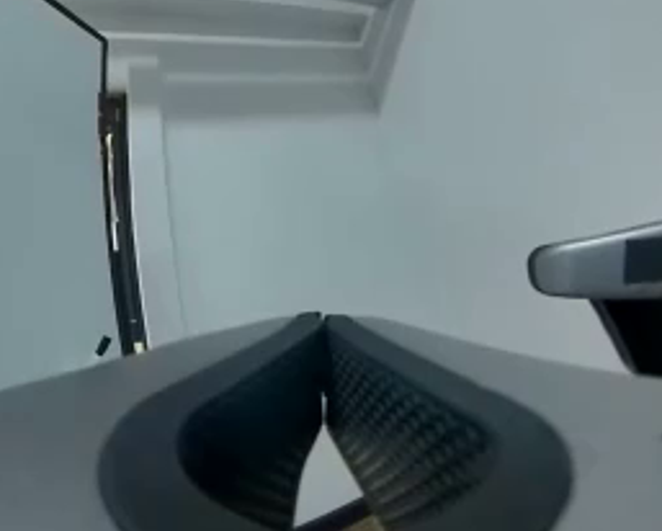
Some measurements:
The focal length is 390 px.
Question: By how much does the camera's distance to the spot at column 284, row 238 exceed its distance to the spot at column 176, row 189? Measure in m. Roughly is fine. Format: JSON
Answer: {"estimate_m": 0.2}

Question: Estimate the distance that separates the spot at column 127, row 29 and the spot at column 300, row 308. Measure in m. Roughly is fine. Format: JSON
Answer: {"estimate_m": 1.2}

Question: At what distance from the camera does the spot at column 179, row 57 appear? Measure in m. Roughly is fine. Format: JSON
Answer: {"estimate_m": 1.2}

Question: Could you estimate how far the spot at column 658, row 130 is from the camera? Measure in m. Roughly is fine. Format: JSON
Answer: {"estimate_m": 0.7}

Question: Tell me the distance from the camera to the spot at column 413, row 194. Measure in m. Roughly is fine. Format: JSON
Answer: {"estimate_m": 1.5}

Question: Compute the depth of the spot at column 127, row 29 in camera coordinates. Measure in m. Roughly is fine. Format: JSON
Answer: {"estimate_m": 1.1}

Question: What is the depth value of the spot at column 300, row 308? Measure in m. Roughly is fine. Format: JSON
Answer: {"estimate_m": 1.5}

